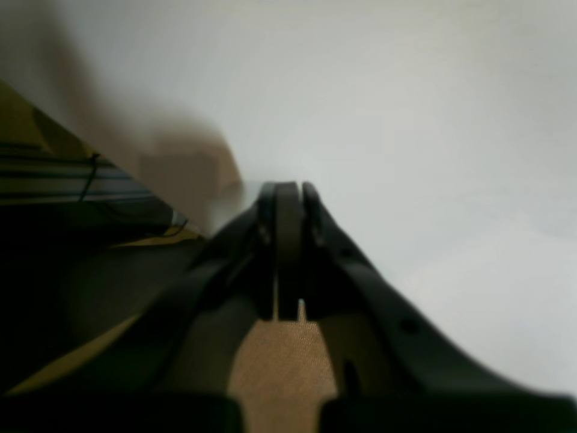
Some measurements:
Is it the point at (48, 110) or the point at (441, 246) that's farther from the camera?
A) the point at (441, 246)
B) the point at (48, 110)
B
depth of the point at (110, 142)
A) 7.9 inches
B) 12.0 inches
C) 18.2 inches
A
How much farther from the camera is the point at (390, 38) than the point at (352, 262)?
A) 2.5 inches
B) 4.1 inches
A
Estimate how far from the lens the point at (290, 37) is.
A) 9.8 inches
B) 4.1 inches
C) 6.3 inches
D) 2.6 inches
C
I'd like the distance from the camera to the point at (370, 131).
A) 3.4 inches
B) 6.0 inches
B
